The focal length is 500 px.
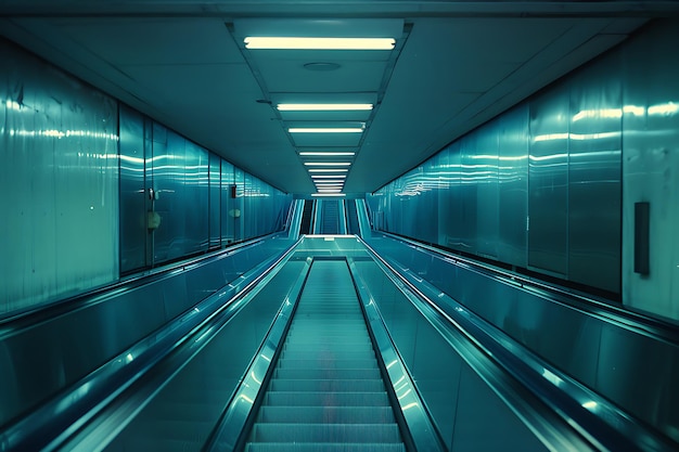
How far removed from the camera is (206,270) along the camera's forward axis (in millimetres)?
7707

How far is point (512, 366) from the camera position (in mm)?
2660

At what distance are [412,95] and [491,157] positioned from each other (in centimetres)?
235

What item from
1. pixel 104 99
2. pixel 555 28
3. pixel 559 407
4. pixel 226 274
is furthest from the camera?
pixel 226 274

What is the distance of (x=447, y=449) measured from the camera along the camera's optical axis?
345 centimetres

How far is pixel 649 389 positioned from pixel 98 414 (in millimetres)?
2773

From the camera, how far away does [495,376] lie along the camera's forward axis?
2.69 metres

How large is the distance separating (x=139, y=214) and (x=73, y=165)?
6.04ft

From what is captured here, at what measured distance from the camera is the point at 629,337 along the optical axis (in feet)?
9.55

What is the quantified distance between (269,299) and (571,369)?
16.2 feet

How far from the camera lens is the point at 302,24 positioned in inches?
137

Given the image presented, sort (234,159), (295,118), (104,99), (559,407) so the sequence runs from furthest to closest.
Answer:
(234,159) → (295,118) → (104,99) → (559,407)

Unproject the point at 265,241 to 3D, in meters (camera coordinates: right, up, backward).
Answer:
(-2.54, -0.52, -16.94)

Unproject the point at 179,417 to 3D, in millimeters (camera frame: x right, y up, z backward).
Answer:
(-953, -1144, -2951)

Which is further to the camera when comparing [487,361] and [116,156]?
[116,156]

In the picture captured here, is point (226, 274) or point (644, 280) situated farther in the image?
point (226, 274)

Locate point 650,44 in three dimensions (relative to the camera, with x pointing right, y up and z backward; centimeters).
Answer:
(227, 132, -362)

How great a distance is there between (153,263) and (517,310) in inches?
199

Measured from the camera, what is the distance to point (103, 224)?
5574 millimetres

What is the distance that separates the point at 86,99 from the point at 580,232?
5161 mm

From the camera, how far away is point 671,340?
8.54 feet

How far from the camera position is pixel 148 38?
371cm
